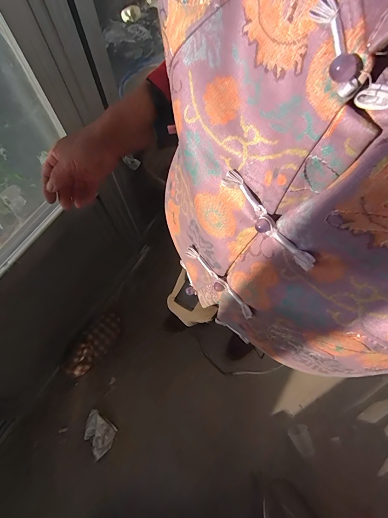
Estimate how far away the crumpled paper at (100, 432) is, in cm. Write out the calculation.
Endpoints: (86, 421), (112, 444)
True span ≈ 13.5 cm
Apparent span = sqrt((112 - 86)^2 + (444 - 421)^2) = 35 px
Focal length ≈ 280 px
Depth = focal length * true span / apparent span = 280 * 13.5 / 35 = 108.0 cm
